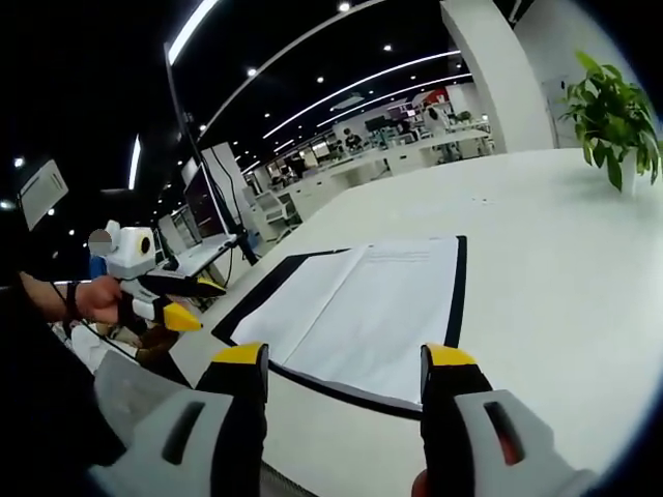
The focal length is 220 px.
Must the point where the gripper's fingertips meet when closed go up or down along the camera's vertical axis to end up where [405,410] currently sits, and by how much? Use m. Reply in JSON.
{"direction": "down", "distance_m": 0.082}

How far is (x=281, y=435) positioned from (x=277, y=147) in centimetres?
615.6

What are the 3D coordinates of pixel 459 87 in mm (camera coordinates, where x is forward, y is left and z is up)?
(4471, -3630, 5060)

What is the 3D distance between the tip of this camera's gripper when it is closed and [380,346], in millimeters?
115

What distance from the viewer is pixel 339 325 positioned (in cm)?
28.6

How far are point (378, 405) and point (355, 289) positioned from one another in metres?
0.196

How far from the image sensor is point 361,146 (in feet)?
16.659

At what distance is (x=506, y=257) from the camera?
0.261 meters

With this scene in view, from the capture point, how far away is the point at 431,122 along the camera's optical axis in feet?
11.182

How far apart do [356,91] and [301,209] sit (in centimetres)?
440.8

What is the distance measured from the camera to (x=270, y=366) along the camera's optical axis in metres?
0.274

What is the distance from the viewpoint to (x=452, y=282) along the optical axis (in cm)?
26.8

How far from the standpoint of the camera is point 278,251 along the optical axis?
2.427ft

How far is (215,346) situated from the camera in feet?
1.210

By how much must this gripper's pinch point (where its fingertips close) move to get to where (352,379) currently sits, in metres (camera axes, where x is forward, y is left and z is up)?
(0.073, -0.009, -0.068)

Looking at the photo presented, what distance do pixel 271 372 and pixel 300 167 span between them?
5.376m

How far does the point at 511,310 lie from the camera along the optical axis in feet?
0.620

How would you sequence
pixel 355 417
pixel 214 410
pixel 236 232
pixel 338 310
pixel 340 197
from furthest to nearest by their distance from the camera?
1. pixel 340 197
2. pixel 236 232
3. pixel 338 310
4. pixel 355 417
5. pixel 214 410

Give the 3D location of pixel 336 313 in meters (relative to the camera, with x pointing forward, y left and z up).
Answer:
(0.314, 0.006, -0.088)

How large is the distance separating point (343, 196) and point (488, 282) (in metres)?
0.966

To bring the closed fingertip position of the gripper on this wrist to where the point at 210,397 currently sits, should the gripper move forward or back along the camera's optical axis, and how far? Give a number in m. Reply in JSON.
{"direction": "back", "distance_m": 0.073}

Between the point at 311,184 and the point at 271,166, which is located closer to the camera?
the point at 311,184

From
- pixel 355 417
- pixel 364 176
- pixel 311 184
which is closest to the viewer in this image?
pixel 355 417

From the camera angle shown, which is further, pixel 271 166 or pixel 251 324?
pixel 271 166

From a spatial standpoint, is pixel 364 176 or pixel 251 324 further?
pixel 364 176

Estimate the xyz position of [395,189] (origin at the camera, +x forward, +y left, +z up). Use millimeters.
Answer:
(819, -217, 250)

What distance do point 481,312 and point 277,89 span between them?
479.5 centimetres
